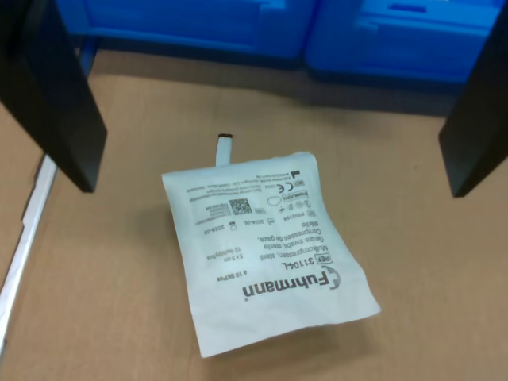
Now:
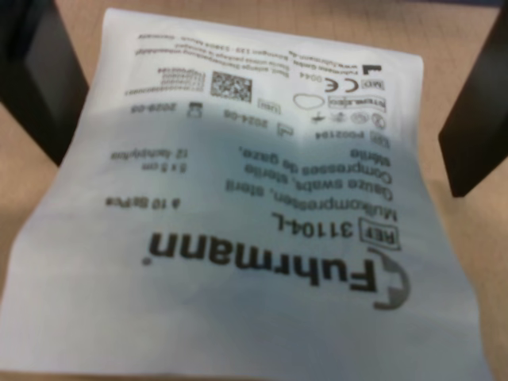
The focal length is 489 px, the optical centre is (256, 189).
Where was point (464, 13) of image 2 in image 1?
[397, 119]
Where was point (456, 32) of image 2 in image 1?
[389, 133]
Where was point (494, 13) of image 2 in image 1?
[416, 119]
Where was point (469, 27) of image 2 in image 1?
[398, 130]
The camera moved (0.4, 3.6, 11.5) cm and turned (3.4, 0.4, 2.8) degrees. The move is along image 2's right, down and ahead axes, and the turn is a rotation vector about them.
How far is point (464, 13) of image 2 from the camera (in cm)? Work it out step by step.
Same point in image 1: (397, 119)
Lens distortion: small
Corrected for the turn = (397, 119) rotated by (-3.4, -0.4, -2.8) degrees = (389, 142)
Parallax in y = 142 − 13 = 129 px
Pixels from centre = 142 − 189 = -47 px
Depth = (focal length × move down − pixels from centre × move ahead) ÷ parallax = (489 × 3.6 − (-47) × 11.5) ÷ 129 = (1760.4 − (-540.5)) ÷ 129 = 2300.9 ÷ 129 = 17.8 cm
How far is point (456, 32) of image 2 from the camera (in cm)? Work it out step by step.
Same point in image 1: (389, 133)
Lens distortion: small
Corrected for the turn = (389, 133) rotated by (-3.4, -0.4, -2.8) degrees = (382, 156)
Parallax in y = 156 − 32 = 124 px
Pixels from centre = 156 − 189 = -33 px
Depth = (focal length × move down − pixels from centre × move ahead) ÷ parallax = (489 × 3.6 − (-33) × 11.5) ÷ 124 = (1760.4 − (-379.5)) ÷ 124 = 2139.9 ÷ 124 = 17.3 cm
